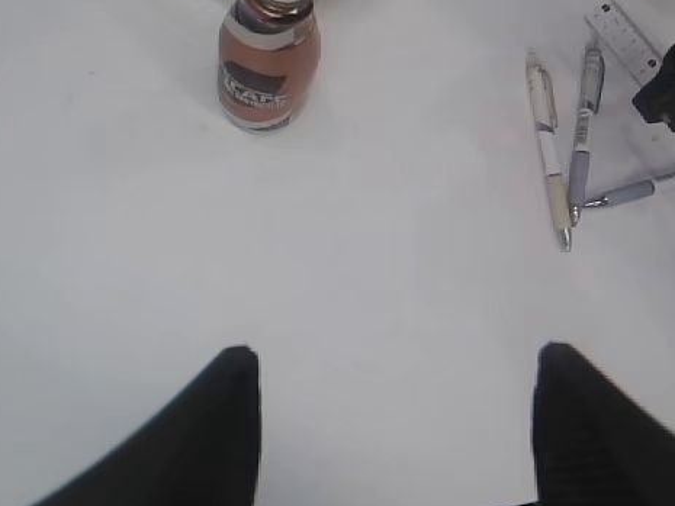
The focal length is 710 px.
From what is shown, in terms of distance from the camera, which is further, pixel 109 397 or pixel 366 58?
pixel 366 58

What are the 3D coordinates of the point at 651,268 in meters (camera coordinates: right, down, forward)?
(0.223, 0.012, 0.498)

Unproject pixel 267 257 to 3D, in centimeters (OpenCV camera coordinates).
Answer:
(-4.4, 0.3, 45.6)

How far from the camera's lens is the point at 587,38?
0.523 m

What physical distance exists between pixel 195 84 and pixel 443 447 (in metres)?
0.282

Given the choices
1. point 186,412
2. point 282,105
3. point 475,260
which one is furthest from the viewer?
point 475,260

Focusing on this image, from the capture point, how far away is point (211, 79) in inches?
18.46

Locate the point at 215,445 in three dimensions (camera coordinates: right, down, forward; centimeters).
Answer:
(-1.5, 2.5, 9.5)

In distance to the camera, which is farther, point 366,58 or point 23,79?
point 366,58

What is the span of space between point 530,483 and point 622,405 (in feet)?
1.299

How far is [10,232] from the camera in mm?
434

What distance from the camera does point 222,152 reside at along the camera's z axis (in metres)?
0.462

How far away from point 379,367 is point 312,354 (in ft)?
0.142

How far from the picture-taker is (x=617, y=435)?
0.087 m

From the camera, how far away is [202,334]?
44.2 centimetres

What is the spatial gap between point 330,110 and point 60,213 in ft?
0.589

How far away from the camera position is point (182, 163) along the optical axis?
0.457 meters

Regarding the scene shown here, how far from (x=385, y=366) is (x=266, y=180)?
14.2 centimetres

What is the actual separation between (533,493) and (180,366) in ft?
0.771

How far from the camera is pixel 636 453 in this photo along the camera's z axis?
8.3 centimetres

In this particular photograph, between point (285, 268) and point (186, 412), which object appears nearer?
point (186, 412)

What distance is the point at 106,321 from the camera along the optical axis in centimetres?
43.4

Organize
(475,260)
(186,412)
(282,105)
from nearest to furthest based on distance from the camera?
(186,412) → (282,105) → (475,260)
